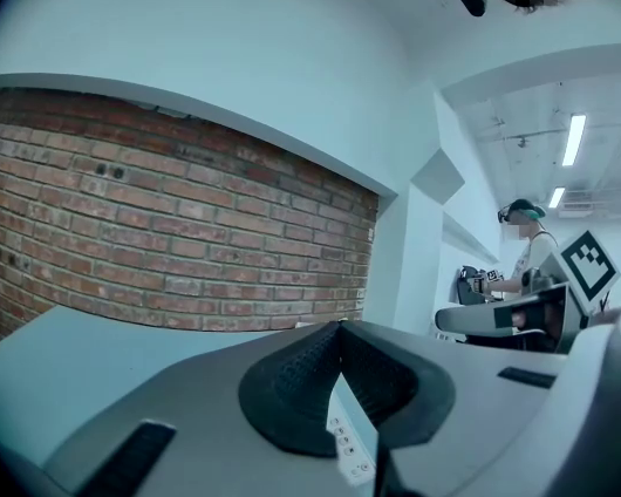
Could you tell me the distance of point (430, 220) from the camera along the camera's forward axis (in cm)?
81.7

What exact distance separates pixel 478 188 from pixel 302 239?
2593 millimetres

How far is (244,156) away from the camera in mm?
556

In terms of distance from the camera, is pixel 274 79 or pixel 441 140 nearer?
pixel 274 79

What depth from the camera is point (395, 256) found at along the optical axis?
0.744m

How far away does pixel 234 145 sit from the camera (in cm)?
53.6

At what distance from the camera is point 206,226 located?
1.724ft

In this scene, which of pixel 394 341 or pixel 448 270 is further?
pixel 448 270

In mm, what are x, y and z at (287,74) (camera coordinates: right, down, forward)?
(-101, -591, 452)

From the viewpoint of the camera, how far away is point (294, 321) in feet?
2.262

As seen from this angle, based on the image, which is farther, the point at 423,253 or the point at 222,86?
the point at 423,253

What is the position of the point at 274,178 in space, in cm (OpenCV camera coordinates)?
(-13.4, -25.1, 61.5)

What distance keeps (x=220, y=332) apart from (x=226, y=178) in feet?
1.661

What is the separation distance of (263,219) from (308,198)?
20.1 cm

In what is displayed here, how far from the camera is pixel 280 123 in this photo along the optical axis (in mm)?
468

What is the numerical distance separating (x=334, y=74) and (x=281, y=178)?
508 millimetres

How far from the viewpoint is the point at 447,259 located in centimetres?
140.2
